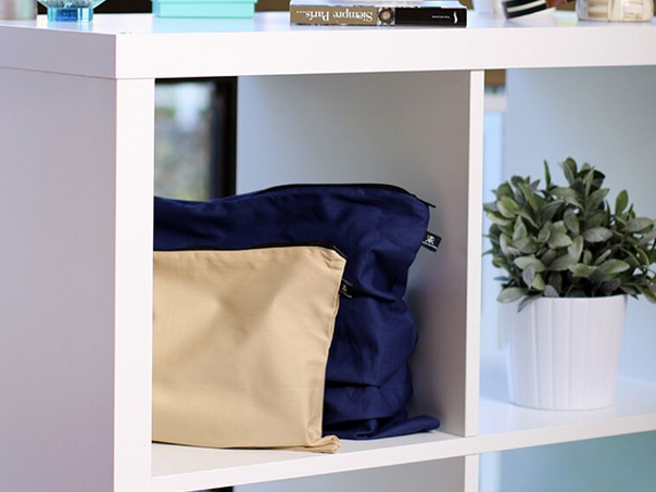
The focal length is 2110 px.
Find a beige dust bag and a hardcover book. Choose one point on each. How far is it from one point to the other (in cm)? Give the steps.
Beige dust bag: pixel (243, 345), depth ≈ 194.7 cm
Hardcover book: pixel (377, 14), depth ≈ 201.1 cm
Difference in the image plane ≈ 33.3 cm
Depth difference = 201.1 − 194.7 = 6.4 cm
Distance = √(difference in the image plane² + depth difference²) = √(33.3² + 6.4²) = 33.9 cm
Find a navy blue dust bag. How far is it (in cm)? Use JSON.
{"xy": [365, 286], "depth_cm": 199.3}
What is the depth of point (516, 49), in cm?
200.3
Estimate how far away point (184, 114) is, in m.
2.643
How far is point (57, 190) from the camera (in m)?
1.871
